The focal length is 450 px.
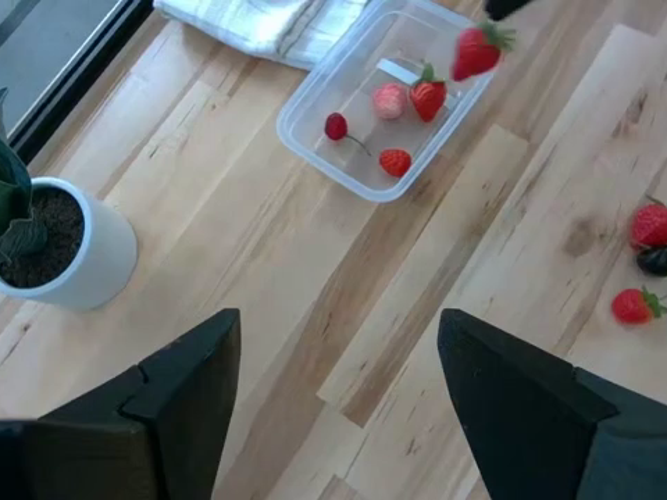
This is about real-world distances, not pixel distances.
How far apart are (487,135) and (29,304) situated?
443 millimetres

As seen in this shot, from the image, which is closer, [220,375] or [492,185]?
[220,375]

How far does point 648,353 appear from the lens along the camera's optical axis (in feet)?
1.15

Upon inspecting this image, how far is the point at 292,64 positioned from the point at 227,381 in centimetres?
39.7

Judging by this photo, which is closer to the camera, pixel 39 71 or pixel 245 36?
pixel 245 36

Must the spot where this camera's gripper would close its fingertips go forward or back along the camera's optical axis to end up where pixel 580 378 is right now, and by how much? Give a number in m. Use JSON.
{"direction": "back", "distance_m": 0.037}

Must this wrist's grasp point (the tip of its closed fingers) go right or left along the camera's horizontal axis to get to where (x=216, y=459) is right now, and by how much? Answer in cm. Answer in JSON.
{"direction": "left", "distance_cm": 2.6}

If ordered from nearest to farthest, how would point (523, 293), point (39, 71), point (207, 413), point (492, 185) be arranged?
point (207, 413) < point (523, 293) < point (492, 185) < point (39, 71)

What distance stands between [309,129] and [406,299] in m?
0.18

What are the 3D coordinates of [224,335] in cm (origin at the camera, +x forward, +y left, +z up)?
(8.7, 2.1, -1.7)

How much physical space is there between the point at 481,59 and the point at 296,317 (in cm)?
23.6

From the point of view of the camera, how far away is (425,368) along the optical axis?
359mm

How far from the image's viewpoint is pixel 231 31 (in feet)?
1.37

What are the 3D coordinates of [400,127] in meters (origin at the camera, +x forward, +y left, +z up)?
(0.412, -0.060, 0.111)

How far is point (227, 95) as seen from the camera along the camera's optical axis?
436 mm

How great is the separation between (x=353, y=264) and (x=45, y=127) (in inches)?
13.36

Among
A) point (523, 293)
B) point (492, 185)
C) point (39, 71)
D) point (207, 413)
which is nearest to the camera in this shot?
point (207, 413)

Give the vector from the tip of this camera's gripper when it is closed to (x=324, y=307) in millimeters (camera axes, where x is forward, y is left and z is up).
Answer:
(268, 12, -28)

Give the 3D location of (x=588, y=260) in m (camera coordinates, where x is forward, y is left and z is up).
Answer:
(0.371, -0.204, -0.008)

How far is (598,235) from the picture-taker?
14.80 inches

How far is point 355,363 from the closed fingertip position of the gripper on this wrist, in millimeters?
265

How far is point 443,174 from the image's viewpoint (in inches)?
15.74

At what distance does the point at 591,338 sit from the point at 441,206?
15.5 centimetres

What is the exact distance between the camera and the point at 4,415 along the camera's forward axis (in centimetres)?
37.3

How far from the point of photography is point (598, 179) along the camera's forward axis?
1.273 ft

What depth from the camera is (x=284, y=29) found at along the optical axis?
0.41 metres

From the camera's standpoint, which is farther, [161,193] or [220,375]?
[161,193]
